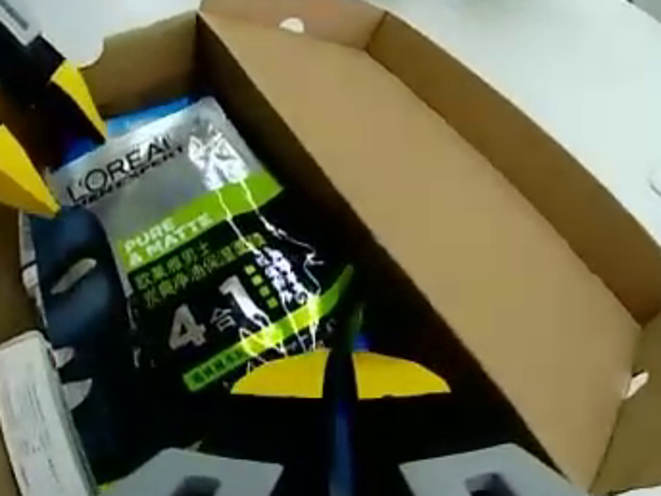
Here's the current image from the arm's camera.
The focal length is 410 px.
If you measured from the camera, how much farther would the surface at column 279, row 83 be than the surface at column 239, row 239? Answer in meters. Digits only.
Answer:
0.026
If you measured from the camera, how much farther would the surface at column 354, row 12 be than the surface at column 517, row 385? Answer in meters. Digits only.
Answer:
0.165
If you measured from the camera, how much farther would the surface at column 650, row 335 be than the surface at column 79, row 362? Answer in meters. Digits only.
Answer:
0.040
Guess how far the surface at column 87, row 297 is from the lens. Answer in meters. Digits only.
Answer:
0.140
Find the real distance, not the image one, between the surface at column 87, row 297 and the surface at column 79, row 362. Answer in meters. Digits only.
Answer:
0.028
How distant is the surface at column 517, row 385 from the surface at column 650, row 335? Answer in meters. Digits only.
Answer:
0.131
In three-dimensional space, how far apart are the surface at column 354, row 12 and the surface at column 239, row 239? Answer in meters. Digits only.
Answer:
0.217
